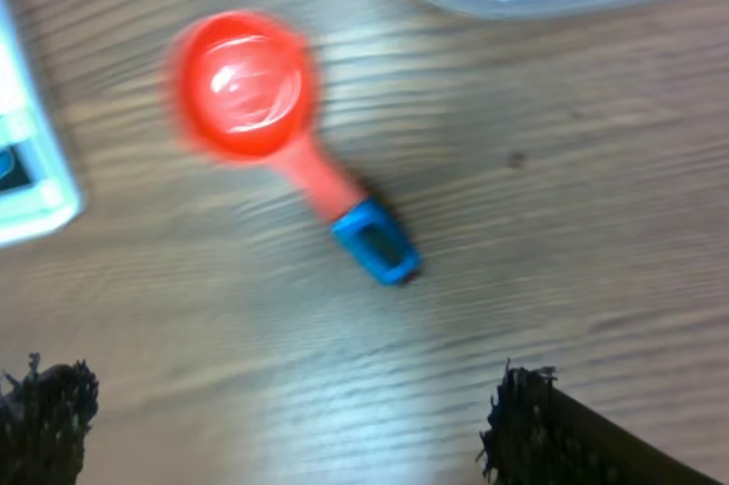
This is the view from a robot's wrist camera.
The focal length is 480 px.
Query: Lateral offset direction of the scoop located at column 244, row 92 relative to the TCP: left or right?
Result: left
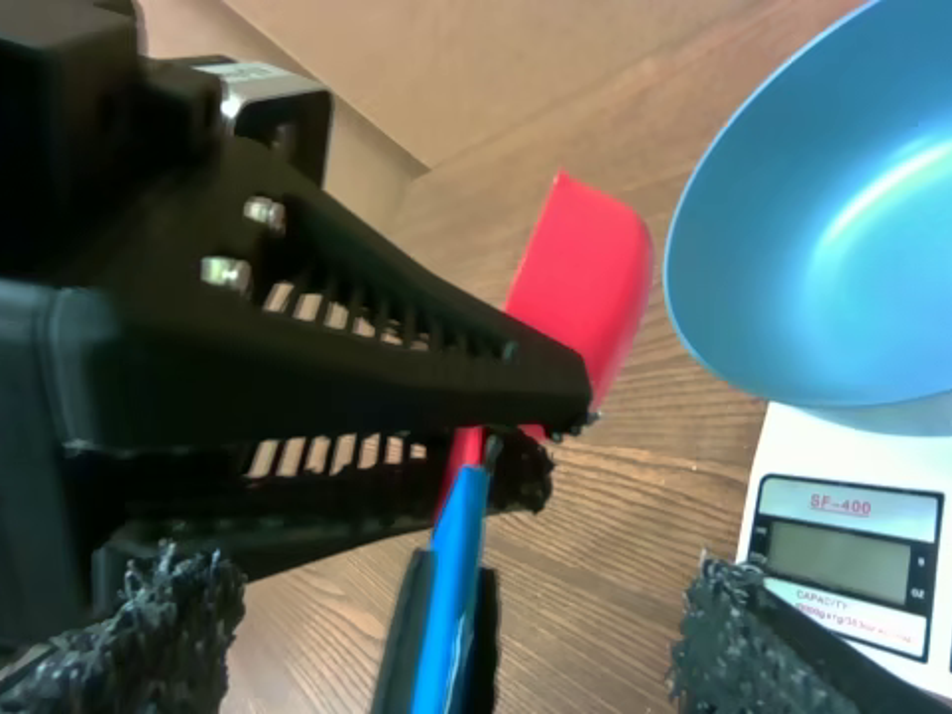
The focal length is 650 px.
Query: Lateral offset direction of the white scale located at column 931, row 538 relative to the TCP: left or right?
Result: right
